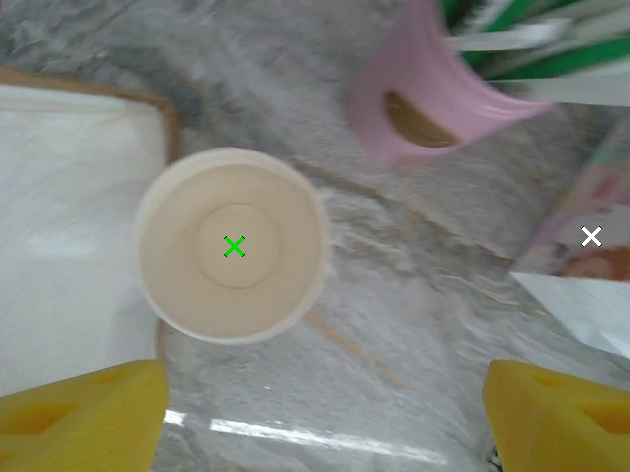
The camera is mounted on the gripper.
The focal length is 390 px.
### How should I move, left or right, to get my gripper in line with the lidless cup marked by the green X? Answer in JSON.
{"estimate": "left"}

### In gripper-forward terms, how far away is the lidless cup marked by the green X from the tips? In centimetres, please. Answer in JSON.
{"estimate_cm": 20.9}

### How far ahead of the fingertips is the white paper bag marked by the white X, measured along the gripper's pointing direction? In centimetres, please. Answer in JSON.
{"estimate_cm": 21.9}

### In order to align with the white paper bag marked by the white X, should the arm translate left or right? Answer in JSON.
{"estimate": "right"}

